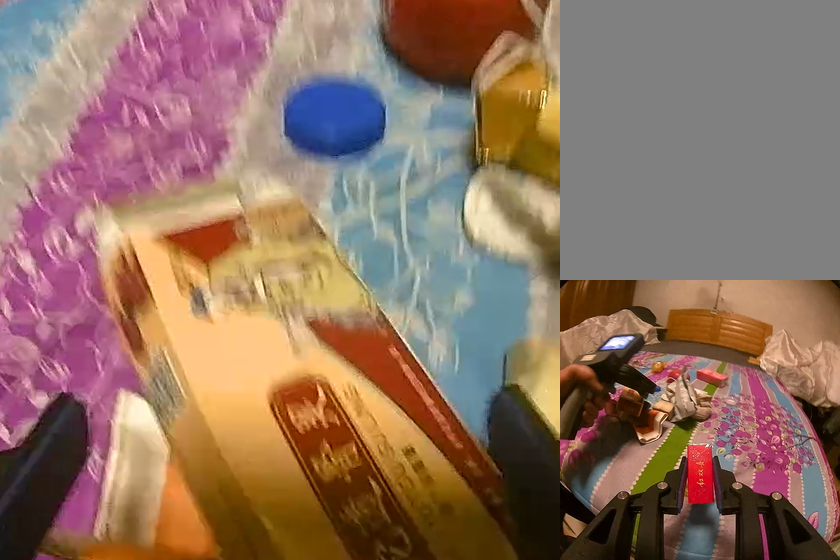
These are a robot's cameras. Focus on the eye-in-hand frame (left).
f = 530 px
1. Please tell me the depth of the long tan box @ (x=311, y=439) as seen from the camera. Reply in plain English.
It's 10.2cm away.
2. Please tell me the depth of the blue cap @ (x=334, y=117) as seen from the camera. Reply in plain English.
It's 19.4cm away.
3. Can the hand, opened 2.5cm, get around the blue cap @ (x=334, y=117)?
No
